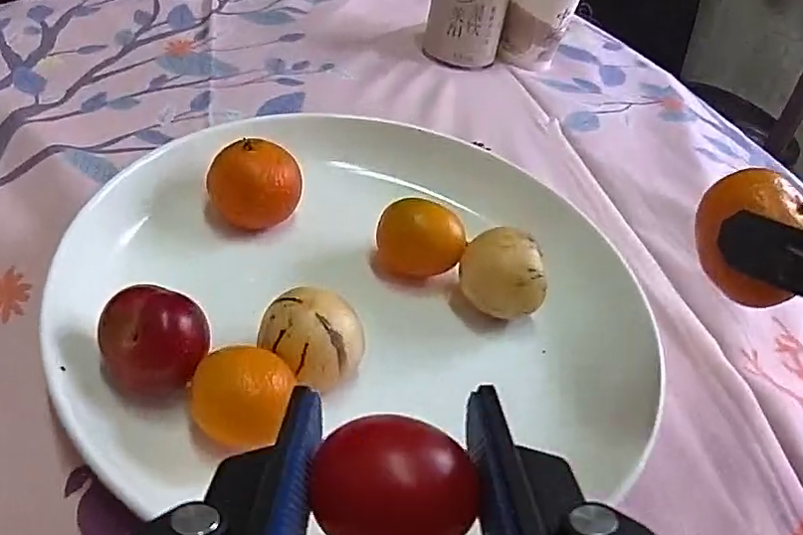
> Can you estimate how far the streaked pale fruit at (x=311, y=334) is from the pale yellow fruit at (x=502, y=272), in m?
0.090 m.
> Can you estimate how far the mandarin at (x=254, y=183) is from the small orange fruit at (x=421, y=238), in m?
0.080 m.
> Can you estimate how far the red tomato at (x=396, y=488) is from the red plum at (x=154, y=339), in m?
0.127 m.
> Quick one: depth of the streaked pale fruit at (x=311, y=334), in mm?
215 mm.
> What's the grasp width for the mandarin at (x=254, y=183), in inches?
1.8 in.
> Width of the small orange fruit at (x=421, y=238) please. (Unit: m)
0.041 m.
